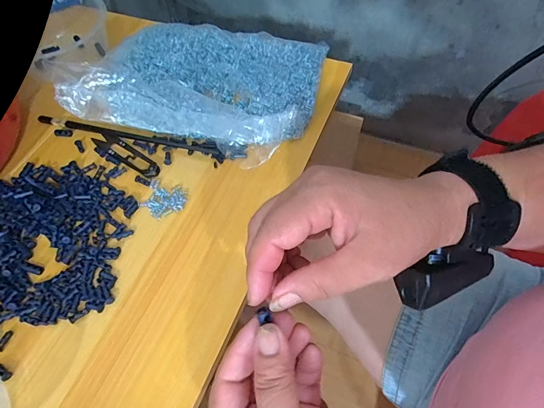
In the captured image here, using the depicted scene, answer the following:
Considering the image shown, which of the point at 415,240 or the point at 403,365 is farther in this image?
the point at 403,365

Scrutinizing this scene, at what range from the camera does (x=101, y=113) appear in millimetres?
370

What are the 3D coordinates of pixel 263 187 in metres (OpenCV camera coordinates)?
(-0.008, -0.016, 0.351)

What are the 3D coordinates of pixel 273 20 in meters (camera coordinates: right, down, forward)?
(0.002, -0.409, 0.786)

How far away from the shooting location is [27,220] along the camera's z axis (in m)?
0.330

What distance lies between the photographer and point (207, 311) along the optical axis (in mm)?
293

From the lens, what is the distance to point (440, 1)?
0.628 m

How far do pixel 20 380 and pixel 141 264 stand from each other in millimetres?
119

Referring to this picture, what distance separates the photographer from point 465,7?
2.042 feet

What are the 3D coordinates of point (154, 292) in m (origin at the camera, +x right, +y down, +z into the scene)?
(-0.100, 0.076, 0.302)

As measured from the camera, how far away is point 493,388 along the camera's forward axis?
21.6 centimetres

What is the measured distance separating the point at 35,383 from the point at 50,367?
14mm

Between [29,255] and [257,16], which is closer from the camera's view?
[29,255]

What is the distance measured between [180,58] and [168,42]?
0.029m

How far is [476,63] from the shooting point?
0.685m

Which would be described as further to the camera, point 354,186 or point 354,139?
point 354,139

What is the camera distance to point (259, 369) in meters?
0.181

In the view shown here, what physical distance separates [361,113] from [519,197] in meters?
0.734

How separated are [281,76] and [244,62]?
0.051 metres

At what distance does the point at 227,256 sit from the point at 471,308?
232 mm

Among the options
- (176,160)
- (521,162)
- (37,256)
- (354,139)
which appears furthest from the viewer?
(354,139)

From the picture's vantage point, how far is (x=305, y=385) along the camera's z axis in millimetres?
220

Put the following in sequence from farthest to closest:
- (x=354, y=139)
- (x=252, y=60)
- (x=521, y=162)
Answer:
(x=354, y=139) > (x=252, y=60) > (x=521, y=162)
